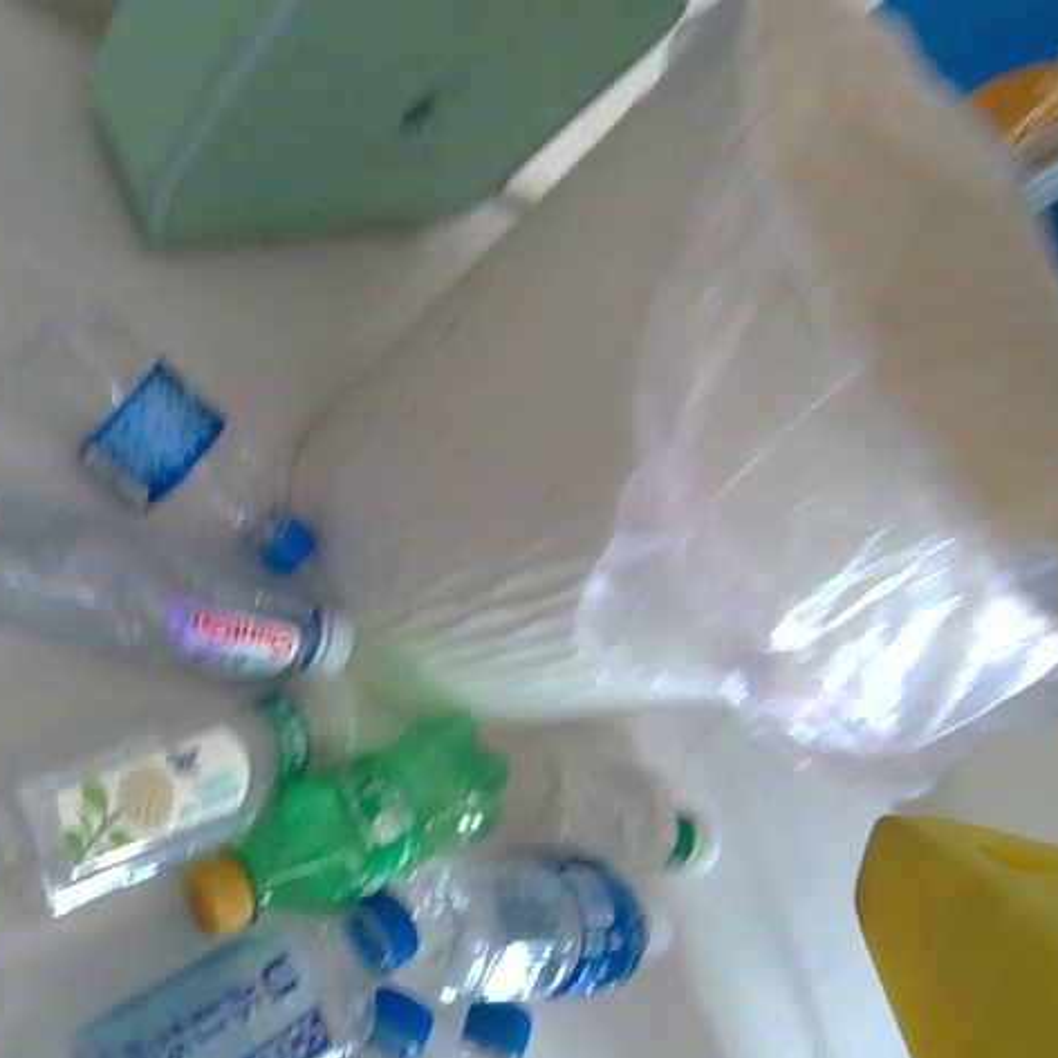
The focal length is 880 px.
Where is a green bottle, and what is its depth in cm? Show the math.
Location: (350, 828)
Endpoints: (317, 774), (375, 889)
Apparent span = sqrt((375 - 317)^2 + (889 - 774)^2) = 129 px
Actual span: about 5.3 cm
Depth = focal length * actual span / apparent span = 880 * 5.3 / 129 = 36.2 cm
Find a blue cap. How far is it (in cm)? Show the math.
Location: (382, 929)
Endpoints: (363, 902), (403, 962)
Apparent span = sqrt((403 - 363)^2 + (962 - 902)^2) = 72 px
Actual span: about 3.0 cm
Depth = focal length * actual span / apparent span = 880 * 3.0 / 72 = 36.7 cm
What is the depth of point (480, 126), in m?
0.487
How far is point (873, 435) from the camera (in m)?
0.224
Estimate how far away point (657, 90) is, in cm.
28.5
